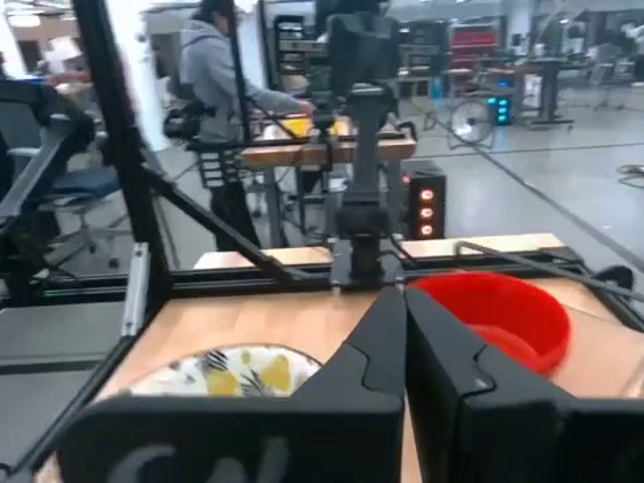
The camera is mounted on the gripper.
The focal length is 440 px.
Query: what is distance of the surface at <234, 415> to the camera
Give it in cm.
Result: about 3.5 centimeters
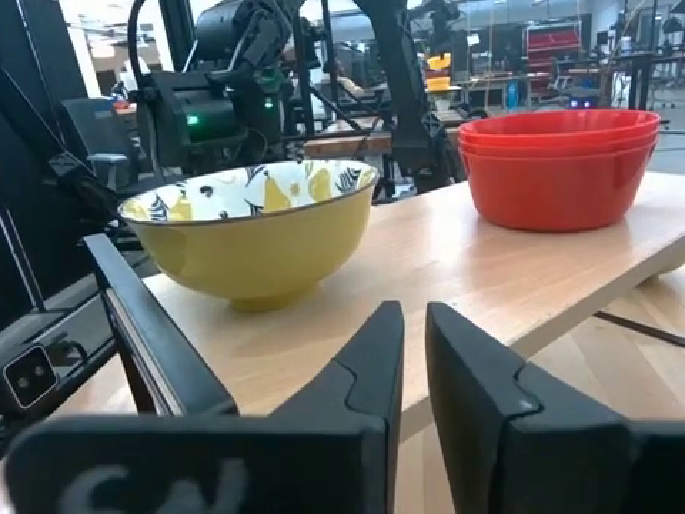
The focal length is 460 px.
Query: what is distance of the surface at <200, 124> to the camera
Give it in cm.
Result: about 42.2 centimeters
